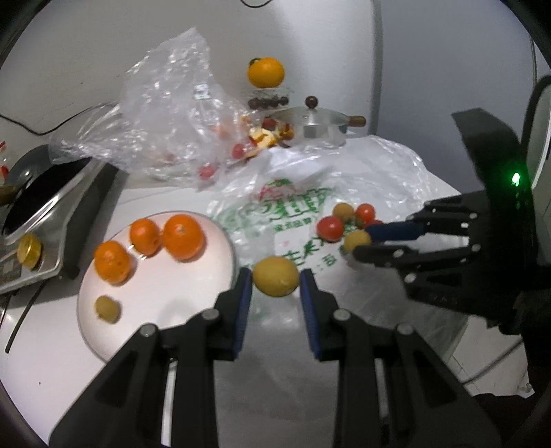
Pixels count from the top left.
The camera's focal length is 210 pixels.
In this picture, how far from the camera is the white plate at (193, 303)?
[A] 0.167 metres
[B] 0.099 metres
[A]
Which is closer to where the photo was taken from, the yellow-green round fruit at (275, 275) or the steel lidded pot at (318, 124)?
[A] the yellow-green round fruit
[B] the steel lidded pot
[A]
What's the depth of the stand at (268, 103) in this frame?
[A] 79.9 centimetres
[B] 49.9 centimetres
[B]
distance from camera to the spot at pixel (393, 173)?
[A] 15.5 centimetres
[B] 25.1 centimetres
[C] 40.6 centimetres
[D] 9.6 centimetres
[B]
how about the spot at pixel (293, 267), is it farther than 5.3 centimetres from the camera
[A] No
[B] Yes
[B]
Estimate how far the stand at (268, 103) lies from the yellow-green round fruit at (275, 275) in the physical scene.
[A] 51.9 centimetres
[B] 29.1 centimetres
[A]
